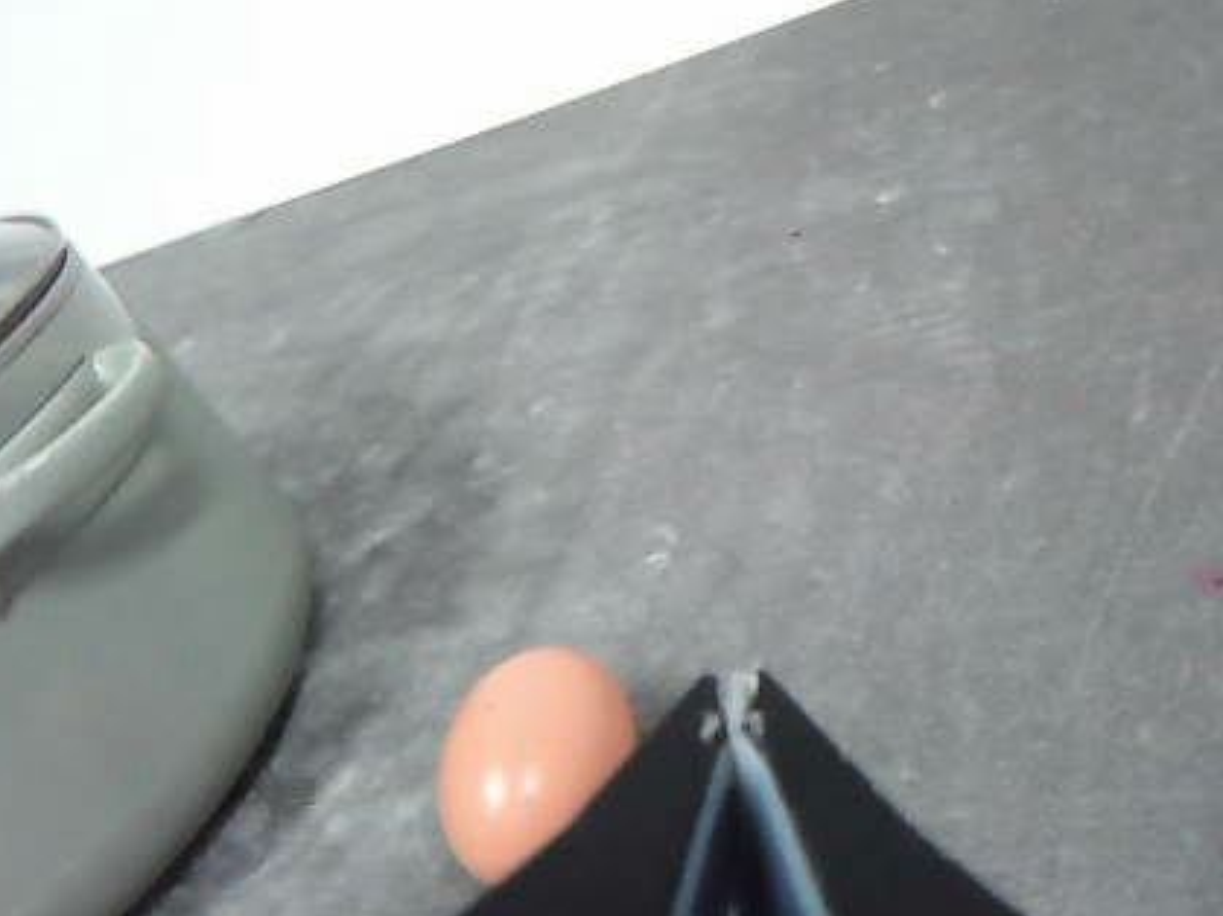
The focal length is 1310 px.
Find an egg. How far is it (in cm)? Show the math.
Position in the image: (541, 733)
Opposite edges: (445, 832), (608, 669)
Apparent span = sqrt((608 - 445)^2 + (832 - 669)^2) = 231 px
Real span ≈ 5.0 cm
Distance = focal length * real span / apparent span = 1310 * 5.0 / 231 = 28.4 cm
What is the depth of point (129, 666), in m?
0.317
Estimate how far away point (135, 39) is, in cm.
82.4
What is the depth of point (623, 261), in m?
0.569
